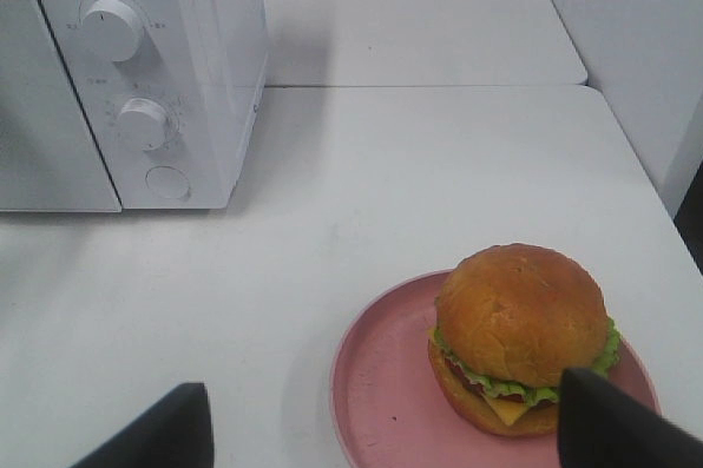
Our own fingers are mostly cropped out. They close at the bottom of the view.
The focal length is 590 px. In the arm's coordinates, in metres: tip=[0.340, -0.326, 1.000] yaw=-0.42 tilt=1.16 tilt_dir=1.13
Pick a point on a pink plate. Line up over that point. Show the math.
Pink plate: at (389, 437)
Where the gripper would land: below the picture
Error right in the picture ≈ 0.023 m
Error up in the picture ≈ 0.137 m
Picture right, in the arm's axes = (cos(yaw), sin(yaw)) = (cos(-0.42), sin(-0.42)) = (0.913, -0.408)
Picture up, in the arm's axes = (-sin(yaw), cos(yaw)) = (0.408, 0.913)
Move = error right × picture right + error up × picture up = 0.023 × (0.913, -0.408) + 0.137 × (0.408, 0.913) = (0.077, 0.116) m
Target = tip + move = (0.340, -0.326) + (0.077, 0.116) = (0.417, -0.210) m
Length of the move = √(0.077² + 0.116²) = 0.139 m
Already lined up (within 0.02 m)? 0.139 ≥ 0.02, so no
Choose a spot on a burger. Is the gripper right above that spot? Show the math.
Burger: at (521, 336)
Where the gripper would land: below the picture
Error right in the picture ≈ 0.089 m
Error up in the picture ≈ 0.151 m
Picture right, in the arm's axes = (cos(yaw), sin(yaw)) = (cos(-0.42), sin(-0.42)) = (0.913, -0.408)
Picture up, in the arm's axes = (-sin(yaw), cos(yaw)) = (0.408, 0.913)
Move = error right × picture right + error up × picture up = 0.089 × (0.913, -0.408) + 0.151 × (0.408, 0.913) = (0.143, 0.102) m
Target = tip + move = (0.340, -0.326) + (0.143, 0.102) = (0.483, -0.224) m
Length of the move = √(0.143² + 0.102²) = 0.176 m
Lined up (within 0.02 m)? 0.176 ≥ 0.02, so no
